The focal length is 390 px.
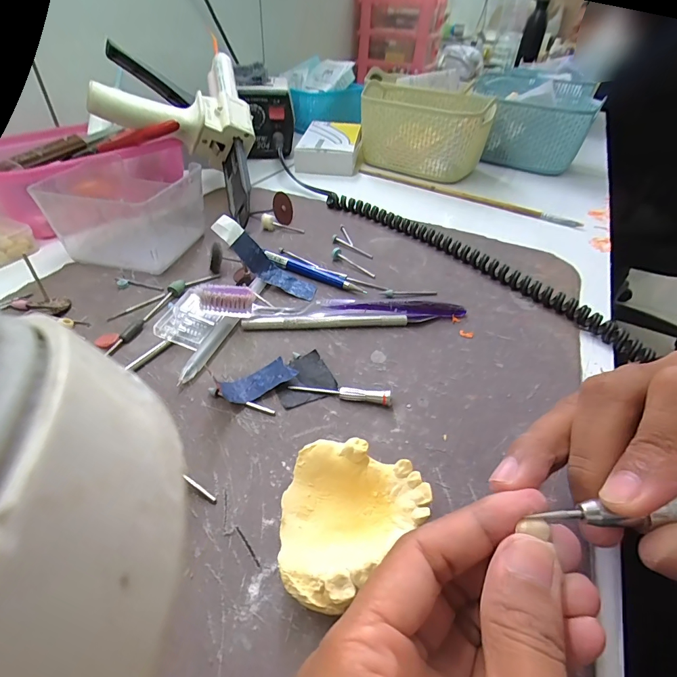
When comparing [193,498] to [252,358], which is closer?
[193,498]

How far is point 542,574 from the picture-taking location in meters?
0.109

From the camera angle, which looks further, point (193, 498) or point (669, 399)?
point (193, 498)

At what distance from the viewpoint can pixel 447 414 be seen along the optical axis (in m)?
0.220

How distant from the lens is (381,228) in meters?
0.396

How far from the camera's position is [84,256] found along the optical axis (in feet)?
1.019

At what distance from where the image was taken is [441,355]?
255 millimetres

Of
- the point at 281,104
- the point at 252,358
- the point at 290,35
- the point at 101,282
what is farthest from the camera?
the point at 290,35

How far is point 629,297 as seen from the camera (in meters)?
1.741

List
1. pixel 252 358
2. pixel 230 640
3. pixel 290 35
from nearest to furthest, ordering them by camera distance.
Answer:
pixel 230 640 < pixel 252 358 < pixel 290 35

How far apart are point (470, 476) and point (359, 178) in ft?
1.441

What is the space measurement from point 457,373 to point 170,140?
0.353 meters

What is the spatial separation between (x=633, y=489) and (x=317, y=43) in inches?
46.00

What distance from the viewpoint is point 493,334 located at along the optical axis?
0.905 ft

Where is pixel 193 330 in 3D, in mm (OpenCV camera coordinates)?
(-95, -6, 254)

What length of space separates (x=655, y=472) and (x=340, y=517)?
11.5cm

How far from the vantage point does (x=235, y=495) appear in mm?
179

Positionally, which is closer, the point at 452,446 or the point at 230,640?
the point at 230,640

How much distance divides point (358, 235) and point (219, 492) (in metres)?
0.274

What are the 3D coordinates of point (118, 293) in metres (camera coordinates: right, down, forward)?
(-0.167, -0.034, 0.295)

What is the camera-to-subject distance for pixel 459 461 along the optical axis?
7.81 inches

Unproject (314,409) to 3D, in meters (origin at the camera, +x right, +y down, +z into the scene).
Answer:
(-0.014, 0.040, 0.219)

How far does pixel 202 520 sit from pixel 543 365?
0.725ft
